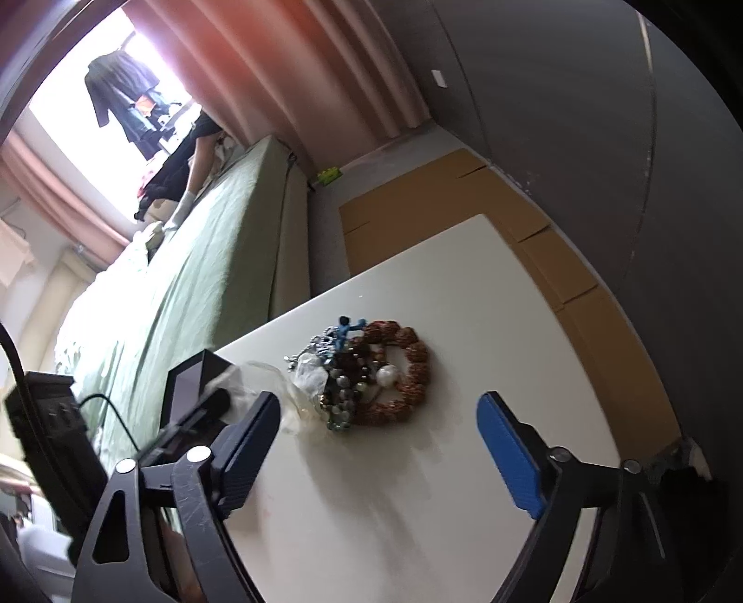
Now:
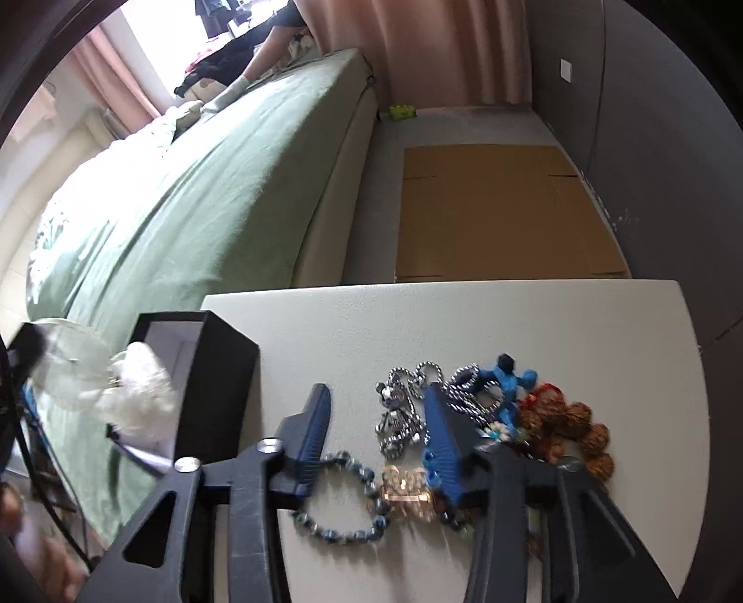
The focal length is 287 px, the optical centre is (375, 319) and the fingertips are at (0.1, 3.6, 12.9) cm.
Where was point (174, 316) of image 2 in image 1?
[186, 365]
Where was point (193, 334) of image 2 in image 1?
[201, 374]
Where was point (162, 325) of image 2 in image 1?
[182, 376]
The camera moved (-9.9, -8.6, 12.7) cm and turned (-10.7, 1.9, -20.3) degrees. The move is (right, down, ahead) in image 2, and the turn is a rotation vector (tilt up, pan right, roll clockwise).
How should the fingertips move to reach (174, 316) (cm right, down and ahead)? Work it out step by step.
In image 1: (186, 365)
Lens distortion: too large to triangulate
Depth by eye ≈ 17.4 cm
Right of the camera ≈ -14.9 cm
Down from the camera ≈ -0.2 cm
Offset = (right, down, depth) - fingertips = (-14.9, -0.2, 17.4) - (0.1, 3.6, 12.9) = (-15.0, -3.8, 4.5) cm
Between the fingers? no
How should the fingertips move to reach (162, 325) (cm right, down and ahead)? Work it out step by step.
In image 1: (182, 376)
Lens distortion: too large to triangulate
Depth by eye ≈ 19.1 cm
Right of the camera ≈ -17.8 cm
Down from the camera ≈ 0.5 cm
Offset = (right, down, depth) - fingertips = (-17.8, 0.5, 19.1) - (0.1, 3.6, 12.9) = (-17.9, -3.1, 6.2) cm
Between the fingers? no
